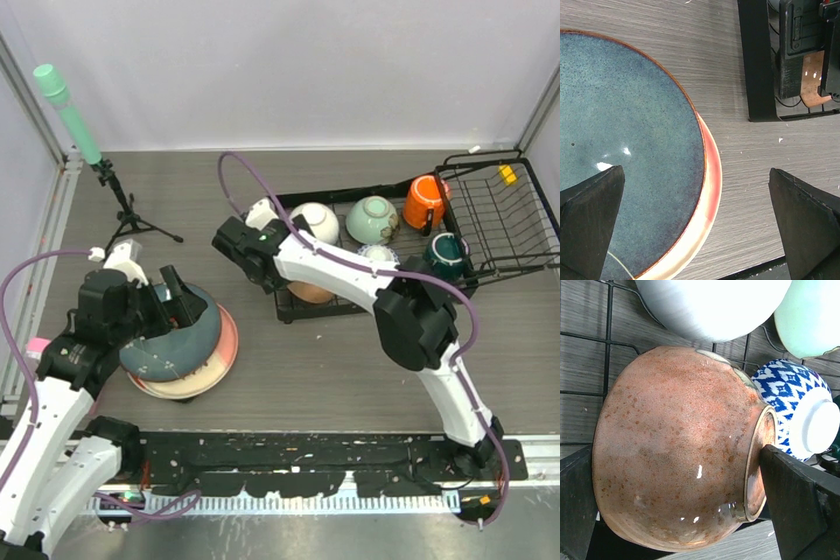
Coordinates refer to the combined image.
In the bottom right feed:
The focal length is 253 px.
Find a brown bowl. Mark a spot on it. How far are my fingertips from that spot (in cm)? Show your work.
Where the fingertips would meet: pixel (683, 449), depth ≈ 14.9 cm
Brown bowl: pixel (673, 443), depth ≈ 10.7 cm
Forward = object depth - fingertip depth = 10.7 - 14.9 = -4.2 cm
Right of the fingertips ≈ -0.3 cm
Down from the fingertips ≈ -0.7 cm
Distance = √(forward² + right² + down²) = √((-4.2)² + (-0.3)² + (-0.7)²) = 4.3 cm
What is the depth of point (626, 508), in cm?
11.2
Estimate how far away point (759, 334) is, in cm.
26.8
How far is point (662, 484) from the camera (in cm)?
10.7
